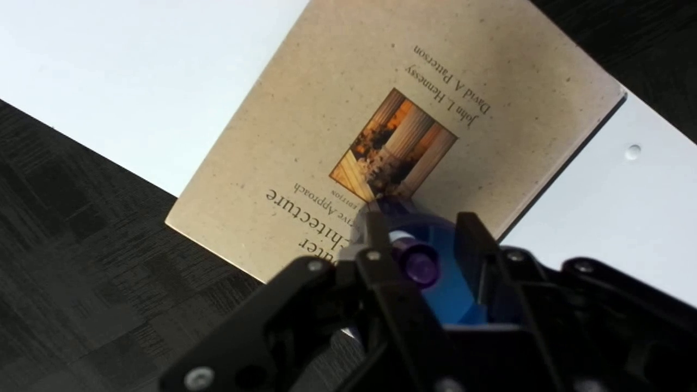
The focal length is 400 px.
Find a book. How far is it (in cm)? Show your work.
Position in the image: (427, 101)
Edge pixels: (270, 61), (512, 223)
Span in pixels = √((512 − 270)² + (223 − 61)²) = 291 px
Actual span ≈ 18.8 cm
Distance from the camera = focal length × actual span / span in pixels = 400 × 18.8 / 291 = 25.8 cm
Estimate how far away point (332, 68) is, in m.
0.238
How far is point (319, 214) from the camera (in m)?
0.262
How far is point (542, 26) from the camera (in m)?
0.237
